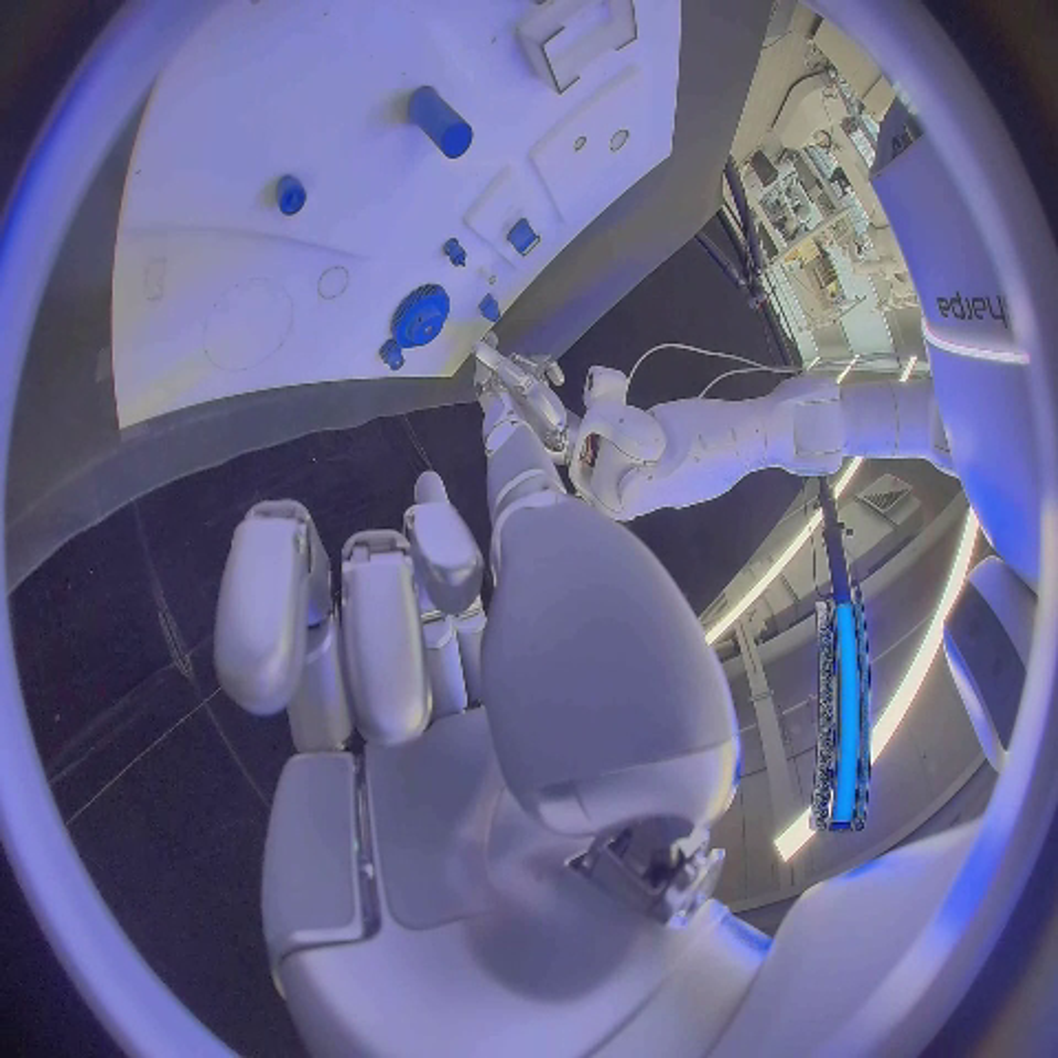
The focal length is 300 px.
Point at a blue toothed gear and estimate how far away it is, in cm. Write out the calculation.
Position in the image: (419, 318)
Edges: (396, 341), (444, 292)
Size in pixels = sqrt((444 - 396)^2 + (341 - 292)^2) = 69 px
Real size: about 5.7 cm
Distance = focal length * real size / size in pixels = 300 * 5.7 / 69 = 24.8 cm
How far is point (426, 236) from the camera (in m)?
0.180
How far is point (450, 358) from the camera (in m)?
0.378
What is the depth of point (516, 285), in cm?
32.5
